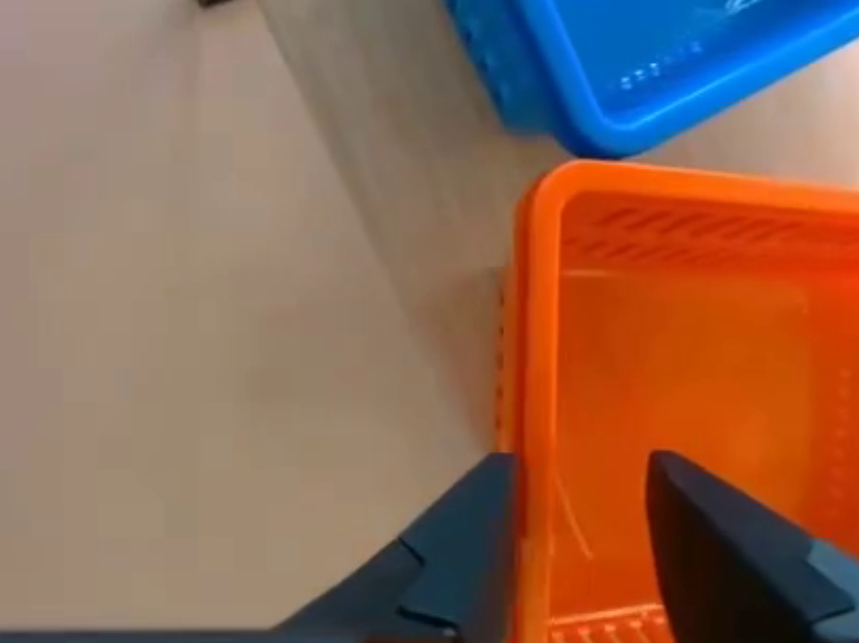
Input: Give me the side offset to the blue basket at pixel (x=644, y=51), measured from the fingertips.
Output: About 3.6 cm right, I think.
Input: Depth reading at the blue basket at pixel (x=644, y=51)?
Output: It's roughly 29.5 cm from the lens.
